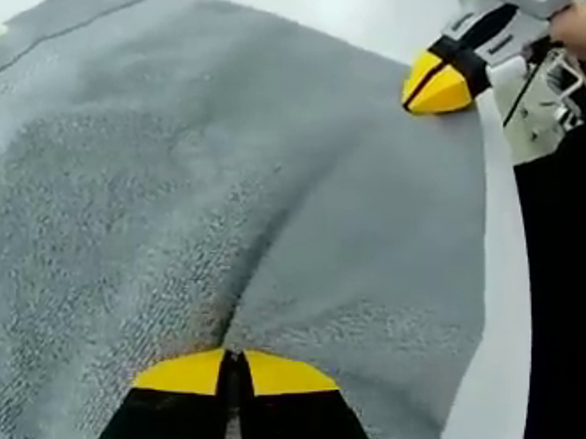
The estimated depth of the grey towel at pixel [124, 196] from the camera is 147 mm.
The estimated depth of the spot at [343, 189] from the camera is 191 mm.
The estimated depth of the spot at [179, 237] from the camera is 145 mm.
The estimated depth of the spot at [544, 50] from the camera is 214 mm.
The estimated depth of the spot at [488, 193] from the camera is 241 mm.
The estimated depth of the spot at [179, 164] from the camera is 167 mm.
